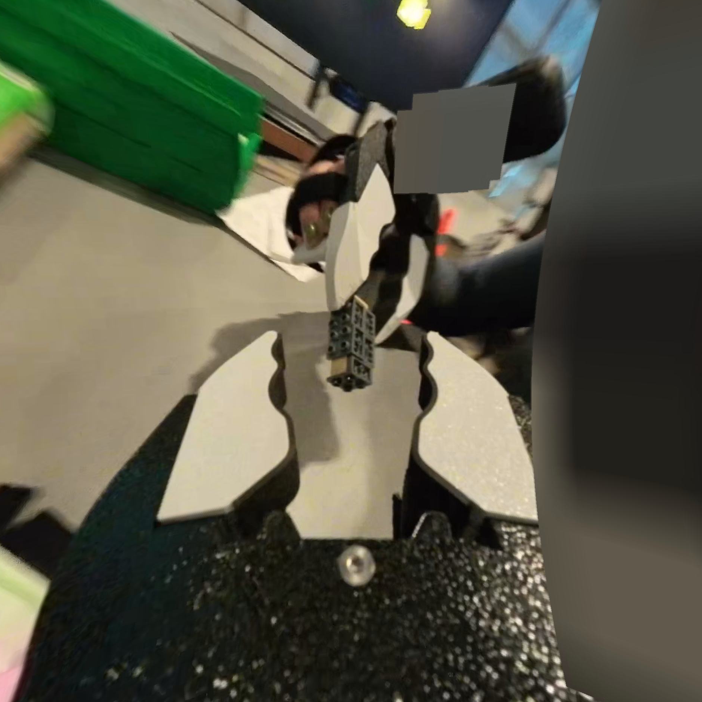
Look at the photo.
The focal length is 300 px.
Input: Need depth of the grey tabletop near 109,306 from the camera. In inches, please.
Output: About 9 in from the camera.
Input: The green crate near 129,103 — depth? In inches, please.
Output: Somewhere near 13 in.
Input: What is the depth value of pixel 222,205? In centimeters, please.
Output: Approximately 40 cm.
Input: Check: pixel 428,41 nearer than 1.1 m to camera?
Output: nope
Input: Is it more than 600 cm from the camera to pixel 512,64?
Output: nope
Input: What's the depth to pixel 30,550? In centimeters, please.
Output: That's 13 cm.
